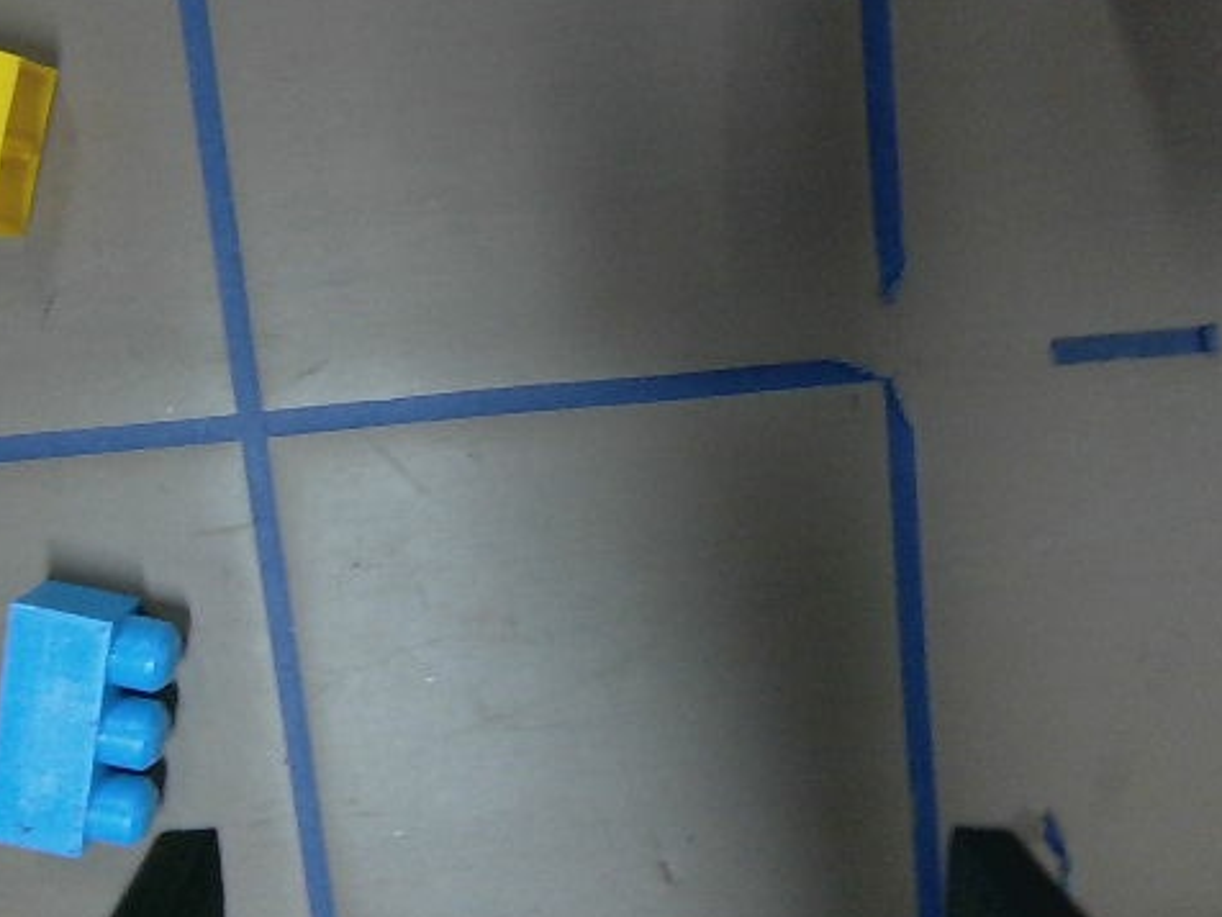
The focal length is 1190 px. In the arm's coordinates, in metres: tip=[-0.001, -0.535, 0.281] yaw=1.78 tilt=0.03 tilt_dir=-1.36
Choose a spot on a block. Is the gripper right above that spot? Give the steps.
Block: pixel (78, 738)
Going straight down, the gripper lands at: (559, 484)
Error right in the picture ≈ -0.178 m
Error up in the picture ≈ -0.088 m
Picture right, in the arm's axes = (cos(yaw), sin(yaw)) = (cos(1.78), sin(1.78)) = (-0.208, 0.978)
Picture up, in the arm's axes = (-sin(yaw), cos(yaw)) = (-0.978, -0.208)
Move = error right × picture right + error up × picture up = -0.178 × (-0.208, 0.978) + (-0.088) × (-0.978, -0.208) = (0.123, -0.156) m
Target = tip + move = (-0.001, -0.535) + (0.123, -0.156) = (0.122, -0.691) m
Distance to move = √(0.123² + (-0.156)²) = 0.199 m
Lined up (within 0.02 m)? 0.199 ≥ 0.02, so no
